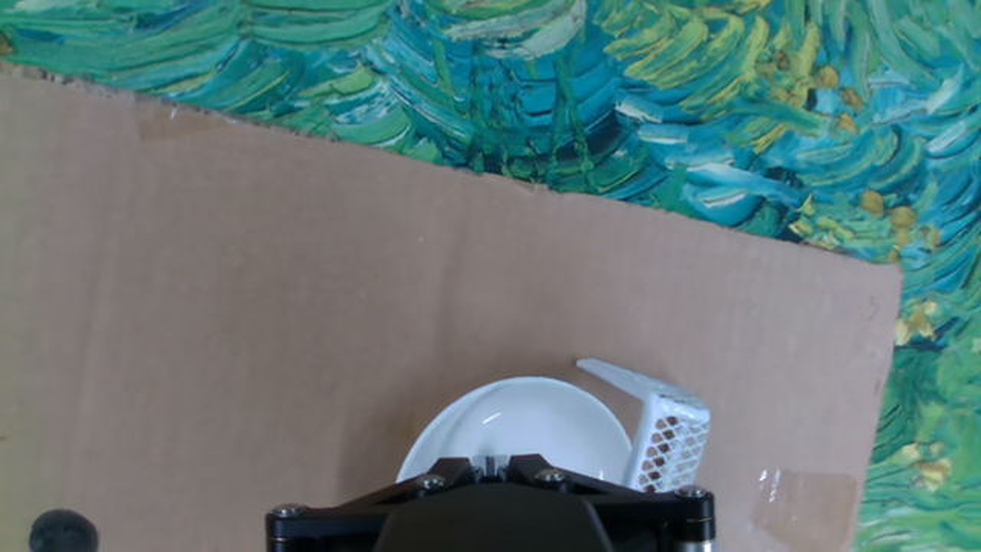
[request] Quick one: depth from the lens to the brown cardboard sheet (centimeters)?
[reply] 25.2 centimeters
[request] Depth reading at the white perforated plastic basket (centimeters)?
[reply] 23.8 centimeters
